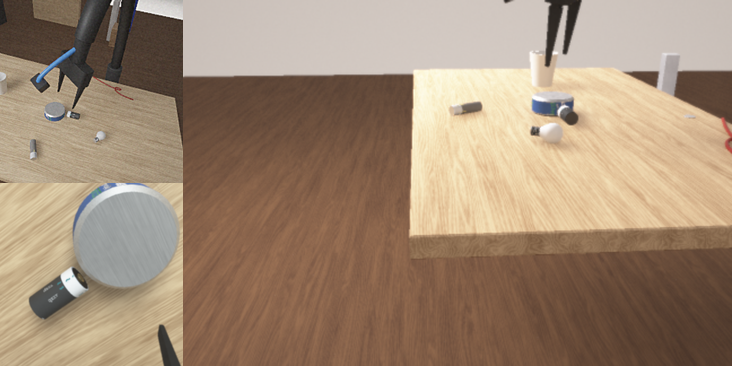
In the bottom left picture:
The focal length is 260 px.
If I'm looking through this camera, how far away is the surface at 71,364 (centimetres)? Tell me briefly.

About 29.6 cm from the camera.

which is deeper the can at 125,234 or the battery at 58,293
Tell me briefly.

The battery is more distant.

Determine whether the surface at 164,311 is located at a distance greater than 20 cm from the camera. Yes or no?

Yes

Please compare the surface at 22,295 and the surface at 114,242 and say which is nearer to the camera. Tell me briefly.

That would be the surface at 114,242.

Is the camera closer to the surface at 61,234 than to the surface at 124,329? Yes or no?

Yes

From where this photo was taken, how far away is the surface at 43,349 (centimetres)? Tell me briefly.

Maybe 28.3 cm.

